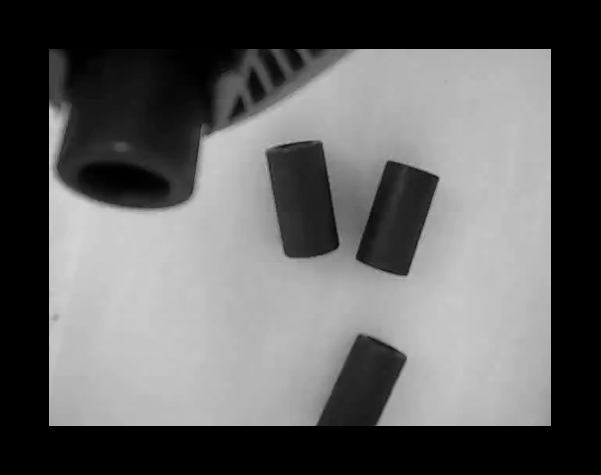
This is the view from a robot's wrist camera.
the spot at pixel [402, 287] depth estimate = 0.247 m.
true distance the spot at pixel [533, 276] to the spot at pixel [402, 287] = 0.088 m.
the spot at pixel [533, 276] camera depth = 0.241 m.
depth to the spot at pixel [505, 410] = 0.226 m.
